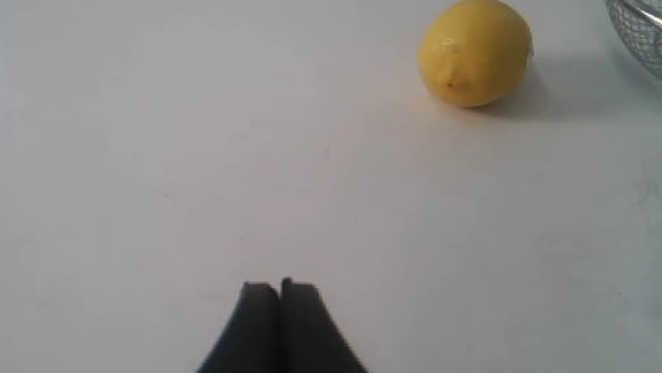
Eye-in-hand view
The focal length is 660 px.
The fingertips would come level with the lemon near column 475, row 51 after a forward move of 23.3 cm.
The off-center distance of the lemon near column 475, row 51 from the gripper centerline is 10.3 cm right.
